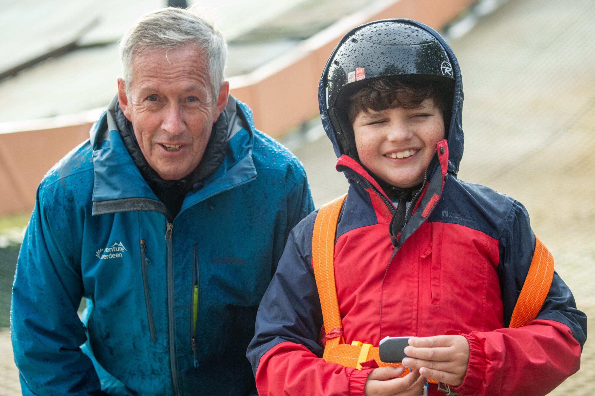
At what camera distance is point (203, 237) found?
5.13 m

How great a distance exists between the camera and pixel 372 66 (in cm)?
425

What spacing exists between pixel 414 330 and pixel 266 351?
1.70ft

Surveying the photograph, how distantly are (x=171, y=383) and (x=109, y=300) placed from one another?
44cm

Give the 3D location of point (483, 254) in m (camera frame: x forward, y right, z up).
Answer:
(3.99, 0.60, -0.18)

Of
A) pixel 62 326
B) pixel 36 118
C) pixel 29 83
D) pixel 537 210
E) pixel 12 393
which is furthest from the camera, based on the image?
pixel 29 83

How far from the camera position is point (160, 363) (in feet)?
17.0

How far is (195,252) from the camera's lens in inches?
201

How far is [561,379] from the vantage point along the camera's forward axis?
384cm

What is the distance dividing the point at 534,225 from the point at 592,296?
8.59ft

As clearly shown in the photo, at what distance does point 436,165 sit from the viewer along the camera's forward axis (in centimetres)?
412

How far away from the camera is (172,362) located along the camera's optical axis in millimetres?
5148

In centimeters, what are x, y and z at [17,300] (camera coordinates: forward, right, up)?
(505, -116, -42)

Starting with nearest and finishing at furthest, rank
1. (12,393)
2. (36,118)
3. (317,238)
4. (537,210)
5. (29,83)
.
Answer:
(317,238) → (12,393) → (537,210) → (36,118) → (29,83)

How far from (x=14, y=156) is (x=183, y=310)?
355 inches

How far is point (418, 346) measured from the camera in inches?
141

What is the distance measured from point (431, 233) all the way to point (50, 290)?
1.81 m

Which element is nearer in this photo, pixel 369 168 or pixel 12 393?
pixel 369 168

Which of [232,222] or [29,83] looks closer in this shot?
[232,222]

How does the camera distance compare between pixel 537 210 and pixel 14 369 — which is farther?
pixel 537 210

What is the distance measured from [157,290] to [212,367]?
51 centimetres

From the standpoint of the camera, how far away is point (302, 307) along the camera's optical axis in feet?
14.1

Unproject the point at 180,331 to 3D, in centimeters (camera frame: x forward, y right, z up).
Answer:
(514, -49, -56)
